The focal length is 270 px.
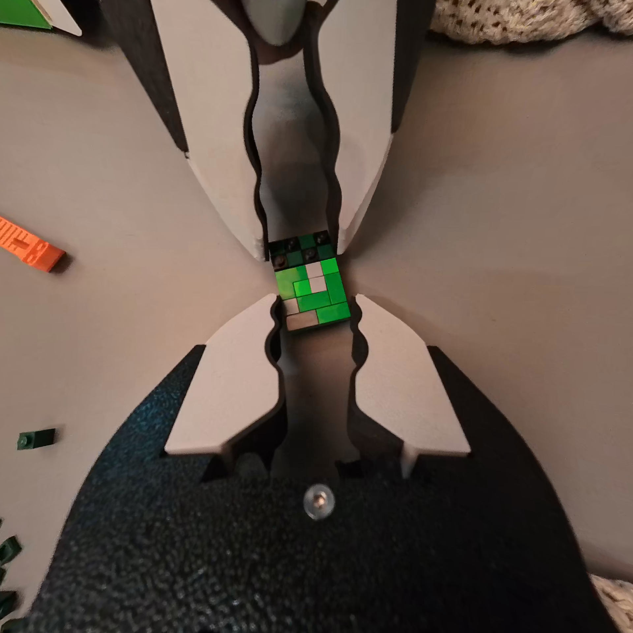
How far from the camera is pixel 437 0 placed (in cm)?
16.5

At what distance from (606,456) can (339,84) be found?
19.5 centimetres

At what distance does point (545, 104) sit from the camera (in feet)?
0.57

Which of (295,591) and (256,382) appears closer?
(295,591)

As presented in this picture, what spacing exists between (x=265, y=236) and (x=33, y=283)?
0.15 meters

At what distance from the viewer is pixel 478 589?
4.0cm

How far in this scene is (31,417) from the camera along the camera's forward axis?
0.14 m

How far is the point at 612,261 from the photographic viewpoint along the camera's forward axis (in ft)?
0.48

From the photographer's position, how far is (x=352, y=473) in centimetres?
12.7

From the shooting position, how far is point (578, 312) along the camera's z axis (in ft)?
0.46

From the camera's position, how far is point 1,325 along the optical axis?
0.505ft

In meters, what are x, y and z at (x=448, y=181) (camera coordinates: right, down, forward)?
(0.081, -0.083, 0.163)

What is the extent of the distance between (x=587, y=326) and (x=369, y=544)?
0.542 ft

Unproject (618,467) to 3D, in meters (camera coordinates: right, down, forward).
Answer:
(0.138, 0.069, 0.122)

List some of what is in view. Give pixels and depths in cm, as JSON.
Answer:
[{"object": "dark block", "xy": [301, 252], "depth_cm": 14.0}]

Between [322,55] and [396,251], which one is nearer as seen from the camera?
[322,55]

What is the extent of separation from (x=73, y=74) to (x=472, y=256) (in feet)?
1.03

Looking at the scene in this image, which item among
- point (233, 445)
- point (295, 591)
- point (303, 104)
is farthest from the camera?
point (303, 104)
